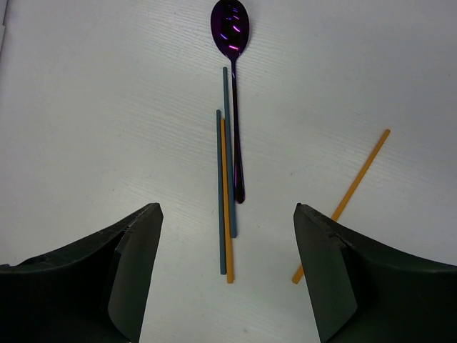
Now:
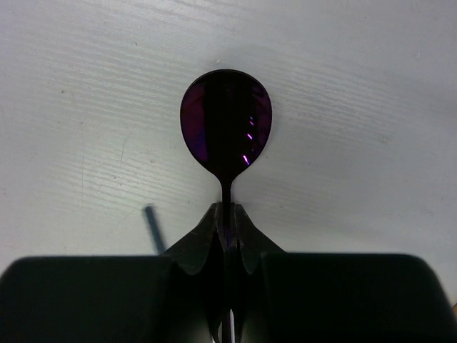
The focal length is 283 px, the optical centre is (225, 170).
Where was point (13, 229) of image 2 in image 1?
[135, 82]
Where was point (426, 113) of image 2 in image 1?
[337, 21]
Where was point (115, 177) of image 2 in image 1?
[188, 53]
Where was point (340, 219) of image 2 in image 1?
[297, 80]
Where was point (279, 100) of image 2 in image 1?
[266, 15]
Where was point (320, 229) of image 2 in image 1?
[287, 86]
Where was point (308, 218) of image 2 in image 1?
[280, 79]
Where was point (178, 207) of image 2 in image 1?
[215, 70]
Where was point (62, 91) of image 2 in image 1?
[174, 13]
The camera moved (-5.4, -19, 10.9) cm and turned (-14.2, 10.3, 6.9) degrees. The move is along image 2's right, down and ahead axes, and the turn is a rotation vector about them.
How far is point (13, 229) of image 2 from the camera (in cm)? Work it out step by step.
In image 1: (135, 82)
Lens distortion: small
With the camera's turn undone = (135, 82) rotated by (14.2, -10.3, -6.9) degrees = (42, 2)
Disparity in y = 2 - 229 = -227 px
Pixels from centre = 2 - 170 = -168 px
Depth = (focal length · move down - pixels from centre · move ahead) / disparity = (283 · (-19) - (-168) · 10.9) / (-227) = (-5377 - (-1831.2)) / (-227) = -3545.8 / (-227) = 15.6 cm
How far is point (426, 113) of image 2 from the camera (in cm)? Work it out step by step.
In image 1: (337, 21)
Lens distortion: small
With the camera's turn undone = (337, 21) rotated by (14.2, -10.3, -6.9) degrees = (271, -85)
Disparity in y = -85 - 113 = -198 px
Pixels from centre = -85 - 170 = -255 px
Depth = (focal length · move down - pixels from centre · move ahead) / disparity = (283 · (-19) - (-255) · 10.9) / (-198) = (-5377 - (-2779.5)) / (-198) = -2597.5 / (-198) = 13.1 cm
